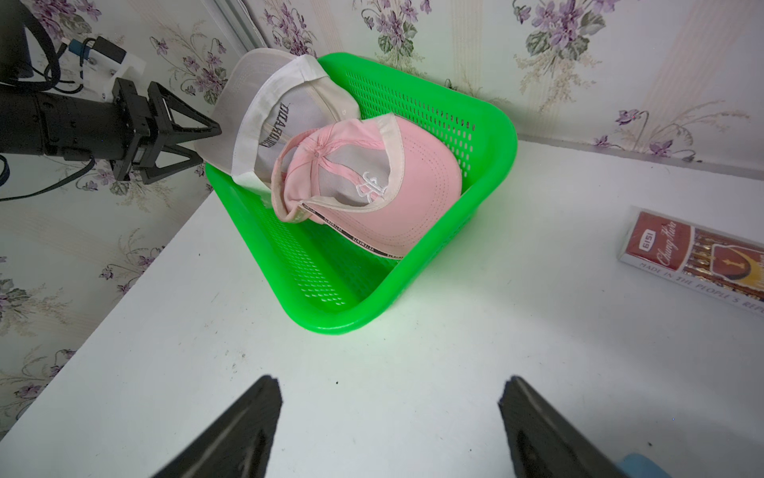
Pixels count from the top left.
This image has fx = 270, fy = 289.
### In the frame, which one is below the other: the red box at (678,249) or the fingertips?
The fingertips appear below the red box at (678,249) in the frame.

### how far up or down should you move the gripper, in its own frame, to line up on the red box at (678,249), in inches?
It's 1.0 inches down in the gripper's frame.

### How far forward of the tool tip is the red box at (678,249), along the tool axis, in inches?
Estimated 5.7 inches.

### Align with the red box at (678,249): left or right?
Right, no doubt.

